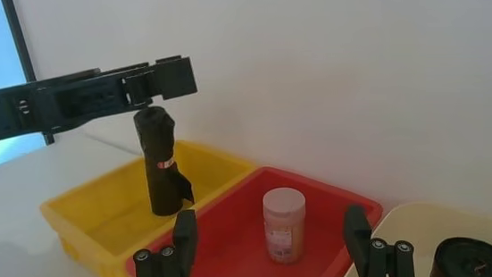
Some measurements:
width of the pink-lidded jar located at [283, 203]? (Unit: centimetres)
~4.5 centimetres
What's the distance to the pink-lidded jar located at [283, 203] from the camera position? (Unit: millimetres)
~403 millimetres
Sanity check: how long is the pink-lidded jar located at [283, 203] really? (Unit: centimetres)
~8.9 centimetres
